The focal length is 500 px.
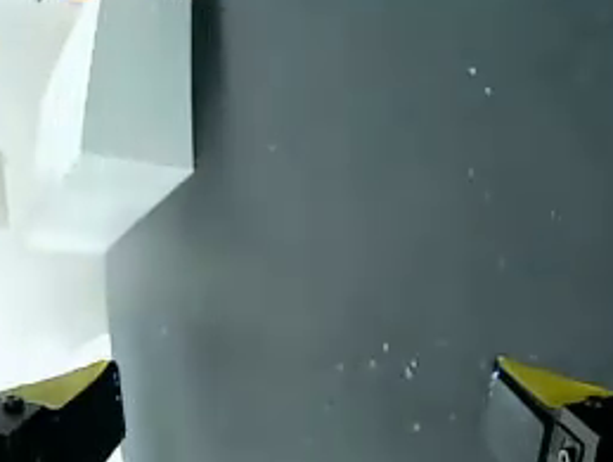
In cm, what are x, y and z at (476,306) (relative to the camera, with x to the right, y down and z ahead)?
(9.8, 4.5, 27.6)

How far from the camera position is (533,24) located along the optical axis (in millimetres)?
256

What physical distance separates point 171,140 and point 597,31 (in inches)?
18.91

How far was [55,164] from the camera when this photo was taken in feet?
2.000

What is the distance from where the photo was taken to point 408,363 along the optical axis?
0.312m

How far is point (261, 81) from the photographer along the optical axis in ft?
1.591

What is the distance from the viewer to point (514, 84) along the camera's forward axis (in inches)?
10.46

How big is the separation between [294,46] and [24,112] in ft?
5.177

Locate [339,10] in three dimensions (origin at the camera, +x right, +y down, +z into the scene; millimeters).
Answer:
(28, -188, 400)

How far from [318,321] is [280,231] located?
0.300 feet

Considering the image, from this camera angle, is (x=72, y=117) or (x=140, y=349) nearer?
(x=72, y=117)

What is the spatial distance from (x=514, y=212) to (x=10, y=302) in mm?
1597

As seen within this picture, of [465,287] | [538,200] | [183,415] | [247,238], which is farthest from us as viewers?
[183,415]

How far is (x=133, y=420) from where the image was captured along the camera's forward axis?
2.252 feet

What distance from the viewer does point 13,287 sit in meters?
1.437

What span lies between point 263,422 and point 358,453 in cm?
12.1

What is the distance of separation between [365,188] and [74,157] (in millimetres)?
346

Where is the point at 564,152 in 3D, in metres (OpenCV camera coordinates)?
(0.138, -0.040, 0.240)

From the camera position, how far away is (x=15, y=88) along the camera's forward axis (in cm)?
161.0

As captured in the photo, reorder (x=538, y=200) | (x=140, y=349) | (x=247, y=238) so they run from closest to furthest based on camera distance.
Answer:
(x=538, y=200), (x=247, y=238), (x=140, y=349)

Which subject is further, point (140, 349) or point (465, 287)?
point (140, 349)

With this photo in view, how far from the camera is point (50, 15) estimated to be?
5.791 ft

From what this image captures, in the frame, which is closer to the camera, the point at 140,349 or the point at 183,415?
the point at 183,415
